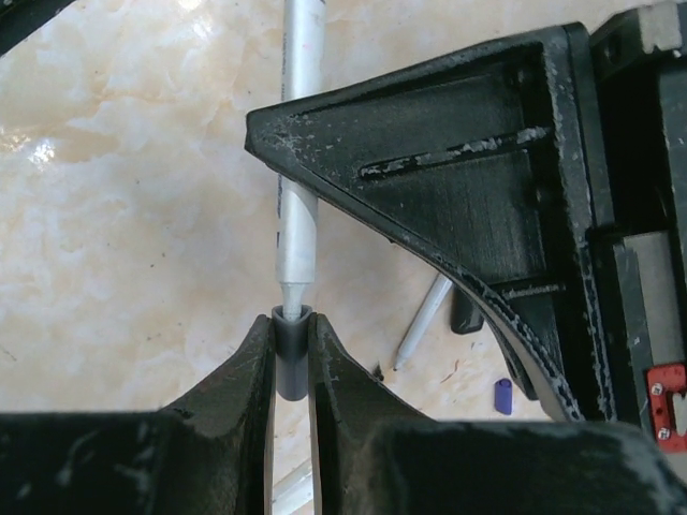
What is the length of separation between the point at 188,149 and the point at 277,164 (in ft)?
0.34

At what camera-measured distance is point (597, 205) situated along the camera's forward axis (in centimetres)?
11.0

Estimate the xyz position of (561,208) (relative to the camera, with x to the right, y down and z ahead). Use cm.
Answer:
(5.1, -1.2, 11.4)

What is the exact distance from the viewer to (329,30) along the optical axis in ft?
0.71

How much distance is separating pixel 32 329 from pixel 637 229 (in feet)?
0.82

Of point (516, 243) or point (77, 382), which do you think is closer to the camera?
point (516, 243)

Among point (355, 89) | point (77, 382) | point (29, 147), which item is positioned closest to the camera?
point (355, 89)

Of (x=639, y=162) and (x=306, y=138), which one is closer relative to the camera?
(x=639, y=162)

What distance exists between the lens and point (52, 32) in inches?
6.88

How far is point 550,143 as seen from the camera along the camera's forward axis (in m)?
0.11

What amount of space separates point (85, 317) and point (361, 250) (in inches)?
6.08

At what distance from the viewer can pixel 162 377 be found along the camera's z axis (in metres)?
0.26

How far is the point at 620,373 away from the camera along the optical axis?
109 mm

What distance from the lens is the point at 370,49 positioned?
0.23 m

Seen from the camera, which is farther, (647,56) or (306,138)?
(306,138)

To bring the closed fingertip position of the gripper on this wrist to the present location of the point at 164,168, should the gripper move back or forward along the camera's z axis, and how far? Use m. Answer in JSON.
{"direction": "forward", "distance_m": 0.065}

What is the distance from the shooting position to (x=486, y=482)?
0.03m

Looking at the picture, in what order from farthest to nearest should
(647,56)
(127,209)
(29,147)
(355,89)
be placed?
(127,209) > (29,147) > (355,89) > (647,56)

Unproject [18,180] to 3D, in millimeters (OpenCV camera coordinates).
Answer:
(-142, -34, 191)

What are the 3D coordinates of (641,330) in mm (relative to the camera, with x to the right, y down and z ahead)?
(64, 16, 104)

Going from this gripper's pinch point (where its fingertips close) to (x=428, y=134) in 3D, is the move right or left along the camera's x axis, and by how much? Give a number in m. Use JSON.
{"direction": "right", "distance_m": 0.038}

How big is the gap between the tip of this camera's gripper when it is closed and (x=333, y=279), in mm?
130

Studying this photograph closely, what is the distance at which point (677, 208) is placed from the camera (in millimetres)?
99

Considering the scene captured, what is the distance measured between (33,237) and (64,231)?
0.045ft

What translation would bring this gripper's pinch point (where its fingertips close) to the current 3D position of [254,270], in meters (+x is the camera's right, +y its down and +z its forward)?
(-0.034, -0.014, 0.107)

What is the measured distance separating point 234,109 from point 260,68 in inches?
0.88

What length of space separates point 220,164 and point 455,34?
0.452 feet
